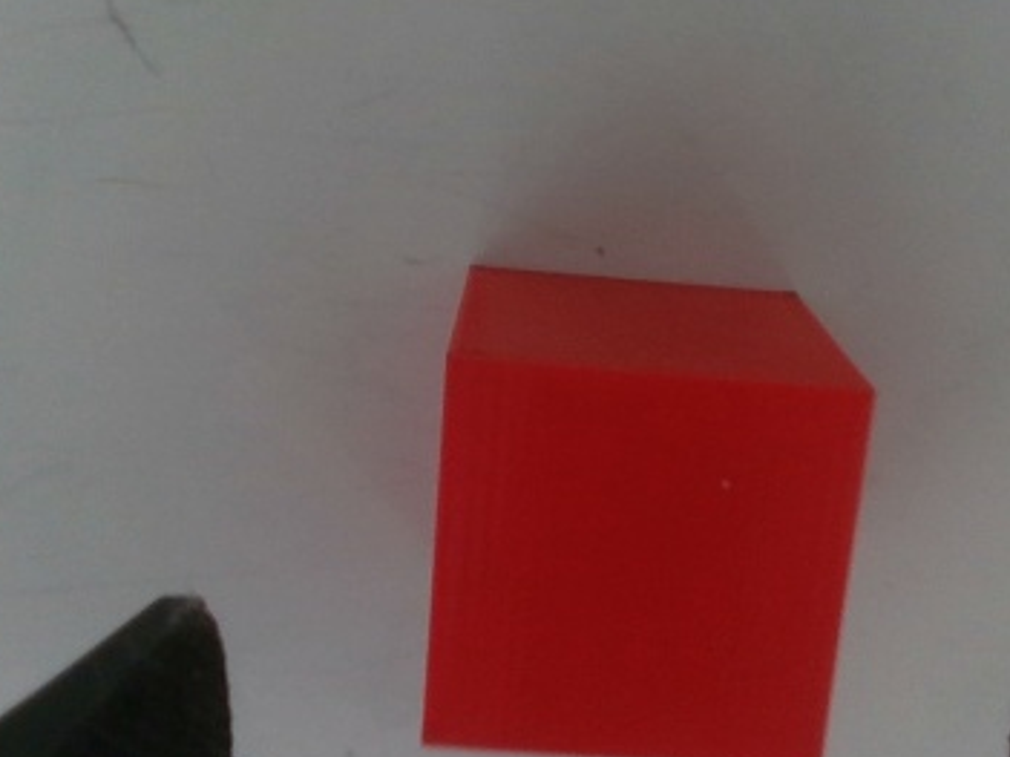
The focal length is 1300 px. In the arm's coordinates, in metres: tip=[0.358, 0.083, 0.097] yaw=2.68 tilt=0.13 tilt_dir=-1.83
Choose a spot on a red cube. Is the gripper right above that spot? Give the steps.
Red cube: pixel (648, 516)
Spot straight below the gripper: (621, 562)
Error right in the picture ≈ 0.003 m
Error up in the picture ≈ 0.005 m
Picture right, in the arm's axes = (cos(yaw), sin(yaw)) = (cos(2.68), sin(2.68)) = (-0.895, 0.445)
Picture up, in the arm's axes = (-sin(yaw), cos(yaw)) = (-0.445, -0.895)
Move = error right * picture right + error up * picture up = 0.003 * (-0.895, 0.445) + 0.005 * (-0.445, -0.895) = (-0.005, -0.003) m
New position = tip + move = (0.358, 0.083) + (-0.005, -0.003) = (0.353, 0.080) m
Distance to move = sqrt((-0.005)^2 + (-0.003)^2) = 0.006 m
Lined up (within 0.02 m)? 0.006 < 0.02, so yes
